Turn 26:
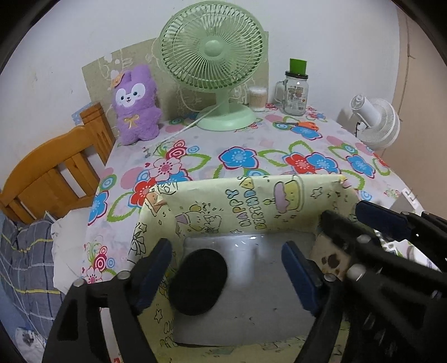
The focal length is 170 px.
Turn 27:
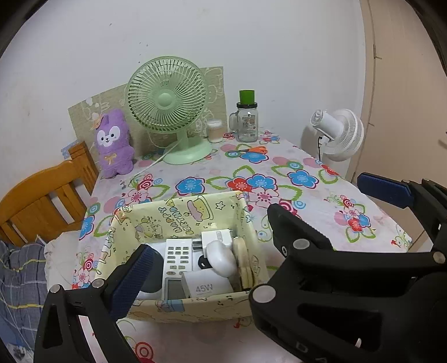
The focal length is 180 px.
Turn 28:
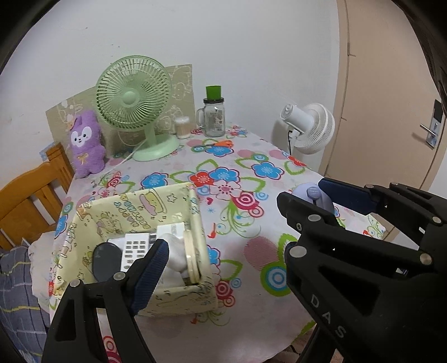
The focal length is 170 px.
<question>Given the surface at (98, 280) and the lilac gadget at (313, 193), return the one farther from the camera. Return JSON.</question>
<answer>{"answer": "surface at (98, 280)"}</answer>
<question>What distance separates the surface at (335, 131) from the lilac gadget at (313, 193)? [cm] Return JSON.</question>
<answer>{"answer_cm": 129.8}</answer>
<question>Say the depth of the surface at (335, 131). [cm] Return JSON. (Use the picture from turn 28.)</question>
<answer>{"answer_cm": 104.6}</answer>
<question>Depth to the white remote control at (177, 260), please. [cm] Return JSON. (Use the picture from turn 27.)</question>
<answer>{"answer_cm": 24.0}</answer>
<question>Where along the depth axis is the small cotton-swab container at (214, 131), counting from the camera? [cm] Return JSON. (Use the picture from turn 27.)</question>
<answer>{"answer_cm": 62.4}</answer>
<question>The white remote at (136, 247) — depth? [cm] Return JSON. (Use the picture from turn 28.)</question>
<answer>{"answer_cm": 23.1}</answer>
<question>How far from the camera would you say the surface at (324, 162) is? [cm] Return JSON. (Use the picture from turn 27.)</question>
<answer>{"answer_cm": 109.7}</answer>
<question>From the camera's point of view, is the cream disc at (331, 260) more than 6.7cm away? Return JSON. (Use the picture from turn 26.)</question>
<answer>{"answer": true}</answer>
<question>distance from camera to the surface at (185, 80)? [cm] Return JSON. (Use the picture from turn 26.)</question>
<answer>{"answer_cm": 28.8}</answer>
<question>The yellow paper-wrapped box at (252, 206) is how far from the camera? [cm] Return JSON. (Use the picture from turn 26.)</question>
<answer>{"answer_cm": 16.4}</answer>
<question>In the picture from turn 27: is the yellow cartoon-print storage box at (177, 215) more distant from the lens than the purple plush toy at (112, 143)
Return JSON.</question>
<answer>{"answer": false}</answer>
